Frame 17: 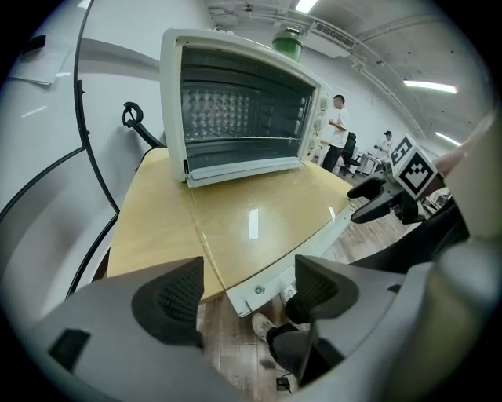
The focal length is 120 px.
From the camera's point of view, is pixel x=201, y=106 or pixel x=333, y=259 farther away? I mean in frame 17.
Pixel x=333, y=259.

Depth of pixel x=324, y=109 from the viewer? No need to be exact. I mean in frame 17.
About 26 cm.

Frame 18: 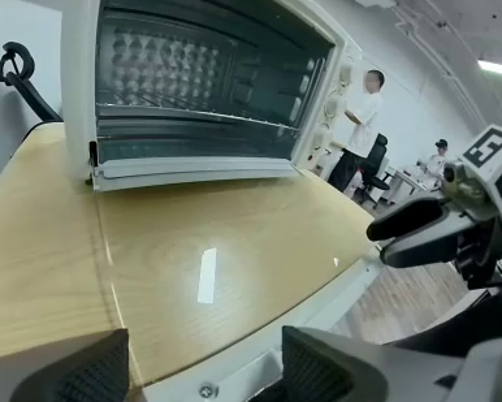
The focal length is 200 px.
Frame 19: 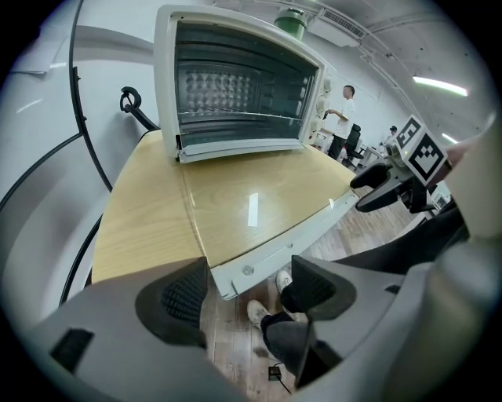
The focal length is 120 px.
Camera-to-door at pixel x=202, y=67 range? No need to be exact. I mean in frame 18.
About 40 cm.

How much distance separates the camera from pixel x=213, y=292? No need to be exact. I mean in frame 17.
About 10 cm.

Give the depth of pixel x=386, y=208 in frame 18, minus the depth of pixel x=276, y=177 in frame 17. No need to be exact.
362 cm.

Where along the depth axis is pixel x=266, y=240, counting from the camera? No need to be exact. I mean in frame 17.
About 15 cm.

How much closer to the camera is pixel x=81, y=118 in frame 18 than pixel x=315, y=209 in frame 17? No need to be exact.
8 cm.

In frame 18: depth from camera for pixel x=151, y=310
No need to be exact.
About 10 cm.

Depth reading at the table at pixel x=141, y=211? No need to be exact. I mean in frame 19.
About 13 cm.

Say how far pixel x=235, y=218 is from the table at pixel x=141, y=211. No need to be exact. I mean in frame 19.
About 13 cm.

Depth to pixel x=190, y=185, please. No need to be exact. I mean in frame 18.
About 25 cm.

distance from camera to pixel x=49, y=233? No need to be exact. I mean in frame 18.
About 11 cm.

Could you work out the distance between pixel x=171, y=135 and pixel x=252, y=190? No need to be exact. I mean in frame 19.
About 16 cm.

